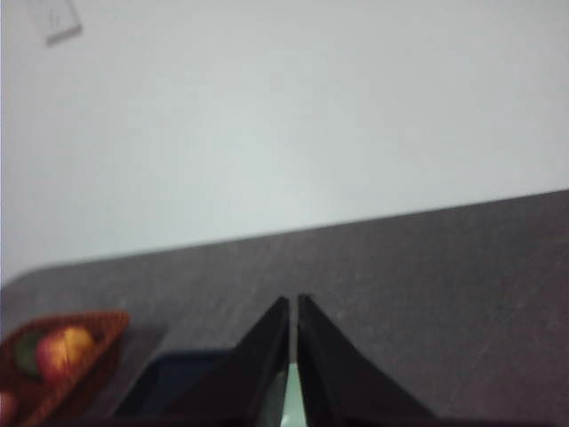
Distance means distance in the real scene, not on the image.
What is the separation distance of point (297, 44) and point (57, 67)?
468 millimetres

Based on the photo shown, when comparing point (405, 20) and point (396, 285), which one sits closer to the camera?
point (396, 285)

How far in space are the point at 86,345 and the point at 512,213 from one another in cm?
65.4

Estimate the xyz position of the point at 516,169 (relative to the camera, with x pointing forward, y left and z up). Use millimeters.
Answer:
(681, -379, 72)

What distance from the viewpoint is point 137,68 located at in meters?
0.742

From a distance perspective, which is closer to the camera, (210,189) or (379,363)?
(379,363)

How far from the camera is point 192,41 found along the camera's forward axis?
702 millimetres

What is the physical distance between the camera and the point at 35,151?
0.858 m

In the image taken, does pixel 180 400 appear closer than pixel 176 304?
Yes

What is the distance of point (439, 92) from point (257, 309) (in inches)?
17.69

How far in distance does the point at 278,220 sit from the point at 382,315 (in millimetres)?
353

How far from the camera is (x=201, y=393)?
7.4cm

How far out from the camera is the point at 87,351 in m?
0.513

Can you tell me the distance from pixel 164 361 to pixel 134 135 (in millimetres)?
462

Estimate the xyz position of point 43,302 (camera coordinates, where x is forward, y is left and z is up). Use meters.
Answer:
(0.806, 0.497, -0.179)

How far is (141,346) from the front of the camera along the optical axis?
580mm

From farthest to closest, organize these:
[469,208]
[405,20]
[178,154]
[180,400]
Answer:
[178,154] > [469,208] > [405,20] > [180,400]

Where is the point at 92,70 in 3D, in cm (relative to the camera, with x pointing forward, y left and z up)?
(76.0, 37.5, 26.6)

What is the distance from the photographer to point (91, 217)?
2.954 feet

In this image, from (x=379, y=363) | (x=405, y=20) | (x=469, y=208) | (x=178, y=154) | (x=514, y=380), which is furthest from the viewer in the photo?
(x=178, y=154)

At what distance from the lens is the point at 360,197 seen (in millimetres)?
758

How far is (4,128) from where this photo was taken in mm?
850

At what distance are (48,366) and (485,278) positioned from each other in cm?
55.4
